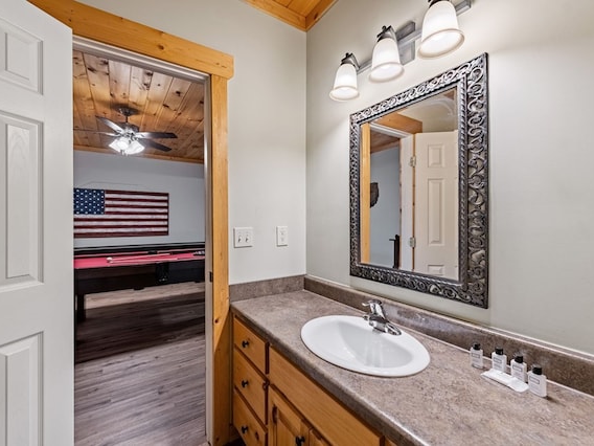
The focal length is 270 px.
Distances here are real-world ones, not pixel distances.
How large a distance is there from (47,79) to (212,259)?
105 cm

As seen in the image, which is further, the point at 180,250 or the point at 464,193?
the point at 180,250

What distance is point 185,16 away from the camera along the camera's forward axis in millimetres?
1452

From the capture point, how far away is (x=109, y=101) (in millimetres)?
2781

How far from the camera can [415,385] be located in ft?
2.63

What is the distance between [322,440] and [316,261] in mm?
1047

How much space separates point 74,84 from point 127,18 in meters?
1.60

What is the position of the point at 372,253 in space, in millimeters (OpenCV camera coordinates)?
(393, 161, 1446)

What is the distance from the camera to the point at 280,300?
5.29 ft

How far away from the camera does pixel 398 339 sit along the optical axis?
111cm

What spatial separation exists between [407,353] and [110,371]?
2482mm

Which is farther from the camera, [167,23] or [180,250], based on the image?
[180,250]

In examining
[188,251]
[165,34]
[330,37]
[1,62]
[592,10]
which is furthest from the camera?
[188,251]

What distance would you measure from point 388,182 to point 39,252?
5.05 ft

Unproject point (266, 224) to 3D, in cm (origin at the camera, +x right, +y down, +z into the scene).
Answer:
(-20, 1, 174)

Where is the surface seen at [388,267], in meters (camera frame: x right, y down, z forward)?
(0.45, 0.22, 1.36)

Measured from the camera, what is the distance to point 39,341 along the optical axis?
1.04m

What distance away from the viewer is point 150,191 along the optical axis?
527 cm

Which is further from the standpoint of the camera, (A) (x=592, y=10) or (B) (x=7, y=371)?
(B) (x=7, y=371)

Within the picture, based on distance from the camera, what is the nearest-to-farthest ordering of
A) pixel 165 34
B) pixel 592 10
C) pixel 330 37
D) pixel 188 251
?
pixel 592 10 < pixel 165 34 < pixel 330 37 < pixel 188 251

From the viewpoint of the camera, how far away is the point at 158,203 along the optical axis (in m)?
5.35

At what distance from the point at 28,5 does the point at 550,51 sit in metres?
1.82

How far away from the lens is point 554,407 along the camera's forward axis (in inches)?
28.3
